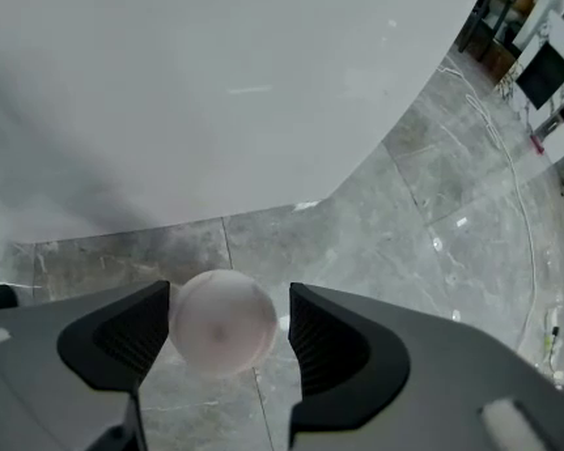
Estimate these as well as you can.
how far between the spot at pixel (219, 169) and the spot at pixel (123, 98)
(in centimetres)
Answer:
10.7 cm.
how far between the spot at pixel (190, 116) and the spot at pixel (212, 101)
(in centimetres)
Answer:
1.9 cm.
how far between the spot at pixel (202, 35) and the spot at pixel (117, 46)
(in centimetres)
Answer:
4.1 cm.
